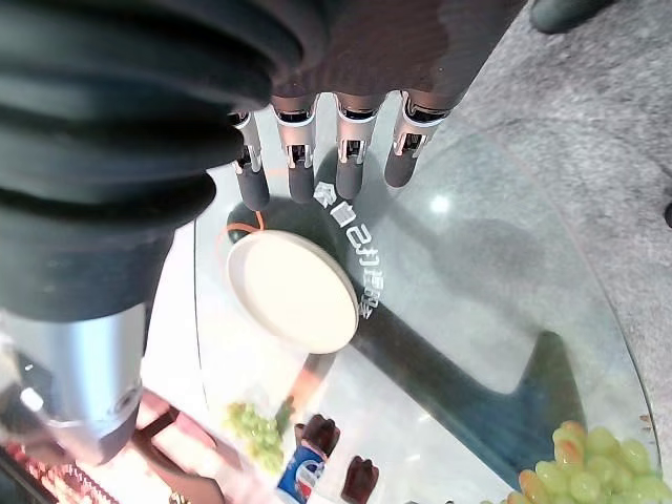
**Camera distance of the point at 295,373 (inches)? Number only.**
23.0

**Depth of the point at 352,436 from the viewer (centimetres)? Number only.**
61.0

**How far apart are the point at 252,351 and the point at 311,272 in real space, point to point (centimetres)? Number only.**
28.7

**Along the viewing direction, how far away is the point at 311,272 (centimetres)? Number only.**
40.2

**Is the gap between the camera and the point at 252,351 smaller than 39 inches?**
yes

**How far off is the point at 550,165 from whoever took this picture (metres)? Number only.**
0.593

